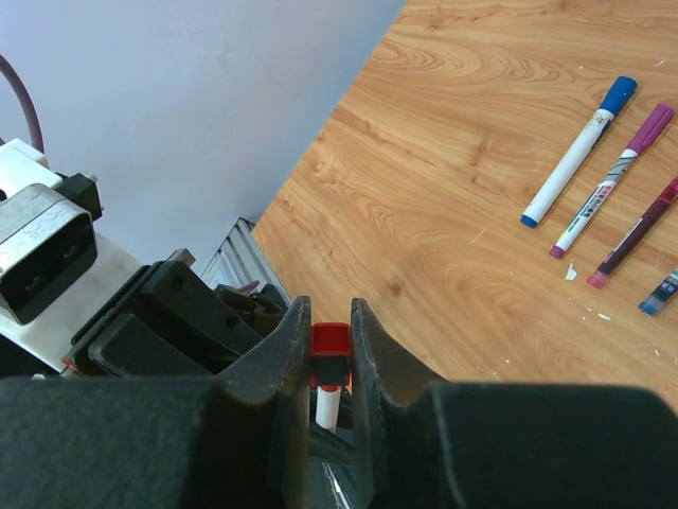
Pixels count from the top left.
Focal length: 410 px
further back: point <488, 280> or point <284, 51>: point <284, 51>
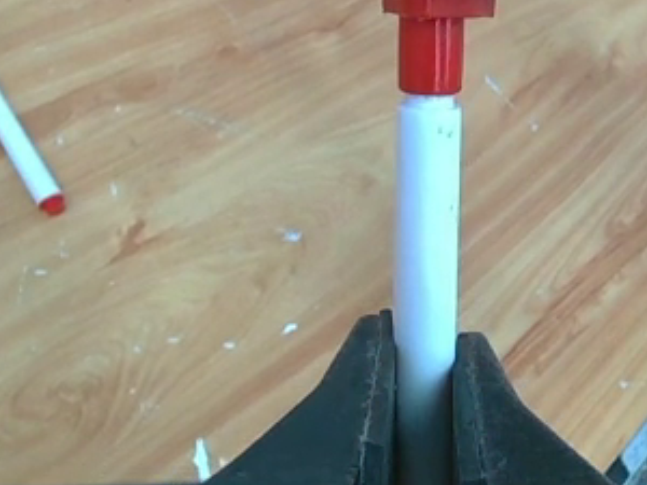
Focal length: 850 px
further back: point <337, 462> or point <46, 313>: point <46, 313>
